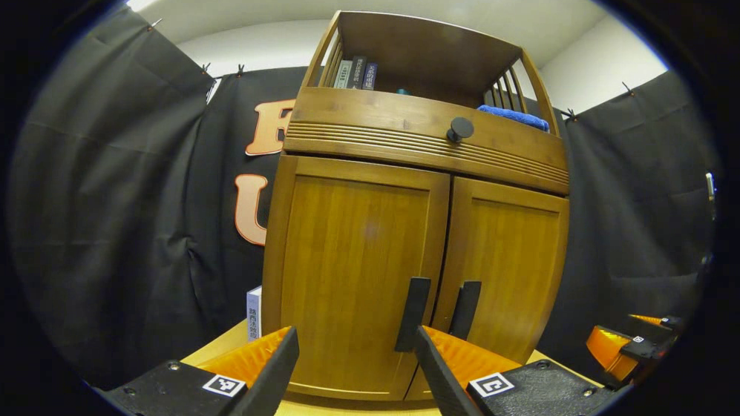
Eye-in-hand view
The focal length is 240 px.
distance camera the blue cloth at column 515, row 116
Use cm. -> ~42.3 centimeters
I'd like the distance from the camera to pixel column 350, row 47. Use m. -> ~0.622 meters
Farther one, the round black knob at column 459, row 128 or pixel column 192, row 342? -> pixel column 192, row 342
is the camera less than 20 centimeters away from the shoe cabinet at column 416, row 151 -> nope
